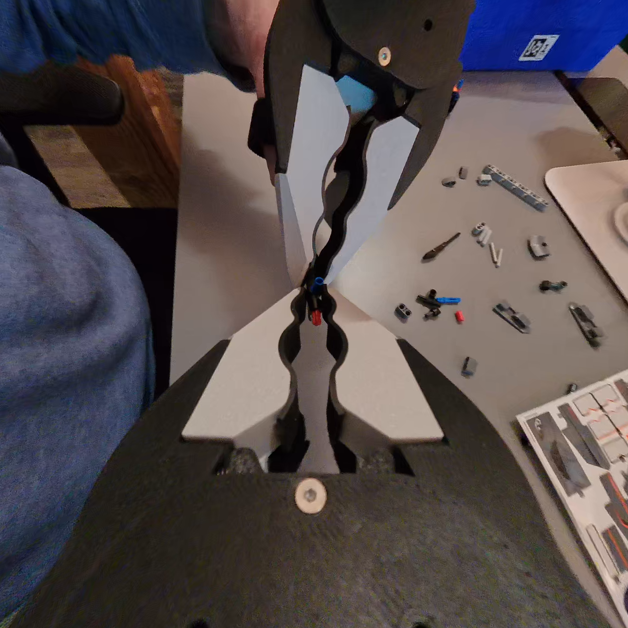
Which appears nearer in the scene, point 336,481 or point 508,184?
point 336,481

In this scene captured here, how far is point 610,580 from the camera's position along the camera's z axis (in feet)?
0.604

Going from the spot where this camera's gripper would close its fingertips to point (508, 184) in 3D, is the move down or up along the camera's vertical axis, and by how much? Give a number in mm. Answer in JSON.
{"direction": "up", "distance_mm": 144}

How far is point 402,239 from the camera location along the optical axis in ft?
0.946

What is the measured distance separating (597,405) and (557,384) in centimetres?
3.1

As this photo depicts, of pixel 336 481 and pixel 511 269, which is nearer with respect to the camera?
pixel 336 481

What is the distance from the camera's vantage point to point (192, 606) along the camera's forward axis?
0.038 meters

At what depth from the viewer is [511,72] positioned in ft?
1.399

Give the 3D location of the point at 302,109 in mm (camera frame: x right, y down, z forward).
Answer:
(-5, -87, 112)

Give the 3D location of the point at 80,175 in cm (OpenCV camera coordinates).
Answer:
(-109.1, -64.6, 123.2)

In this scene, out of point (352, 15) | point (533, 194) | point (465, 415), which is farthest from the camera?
point (533, 194)

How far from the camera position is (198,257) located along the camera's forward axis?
26.2 cm

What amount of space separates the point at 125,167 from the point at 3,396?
0.712m

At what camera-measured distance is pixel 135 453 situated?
6.0cm

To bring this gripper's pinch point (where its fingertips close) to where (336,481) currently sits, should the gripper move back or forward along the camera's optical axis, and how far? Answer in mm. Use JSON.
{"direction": "back", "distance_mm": 101}

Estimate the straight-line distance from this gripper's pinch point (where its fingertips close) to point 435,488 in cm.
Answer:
11.5

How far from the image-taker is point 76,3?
0.599 feet

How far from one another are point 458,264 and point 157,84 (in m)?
0.758

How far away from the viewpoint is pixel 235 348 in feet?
0.295

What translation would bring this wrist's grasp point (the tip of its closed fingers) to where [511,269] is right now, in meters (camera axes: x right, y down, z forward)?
(0.211, -0.033, 0.130)

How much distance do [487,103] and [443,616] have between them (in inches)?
21.86

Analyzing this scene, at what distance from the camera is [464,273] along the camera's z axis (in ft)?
0.910

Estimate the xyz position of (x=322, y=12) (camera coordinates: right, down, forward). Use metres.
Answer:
(0.003, -0.115, 0.100)

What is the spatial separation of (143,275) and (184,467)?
326 millimetres

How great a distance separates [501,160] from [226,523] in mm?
464

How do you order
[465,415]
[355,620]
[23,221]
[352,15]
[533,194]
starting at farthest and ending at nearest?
[533,194] > [23,221] > [352,15] > [465,415] > [355,620]

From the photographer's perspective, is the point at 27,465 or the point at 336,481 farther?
the point at 27,465
